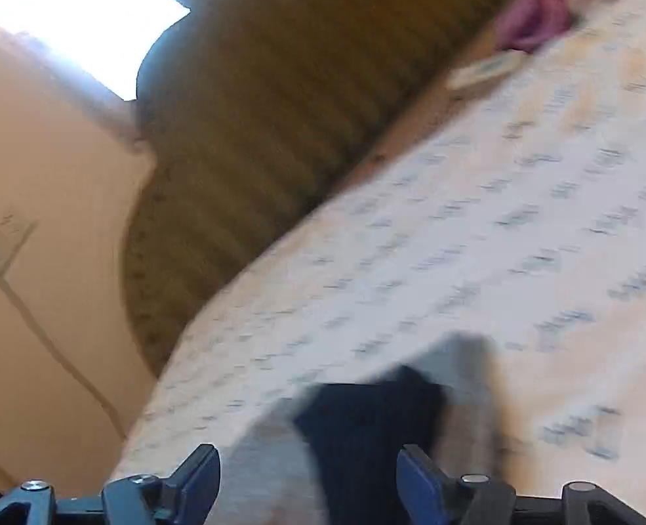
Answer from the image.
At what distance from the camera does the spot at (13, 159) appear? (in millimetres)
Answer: 990 mm.
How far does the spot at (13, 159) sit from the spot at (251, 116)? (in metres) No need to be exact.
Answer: 0.58 m.
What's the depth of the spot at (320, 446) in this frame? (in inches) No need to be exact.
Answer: 10 in.
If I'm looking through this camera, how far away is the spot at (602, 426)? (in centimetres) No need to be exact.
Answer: 17 cm.
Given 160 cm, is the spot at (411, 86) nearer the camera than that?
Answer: Yes.
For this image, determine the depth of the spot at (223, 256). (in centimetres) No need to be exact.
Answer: 108 cm.
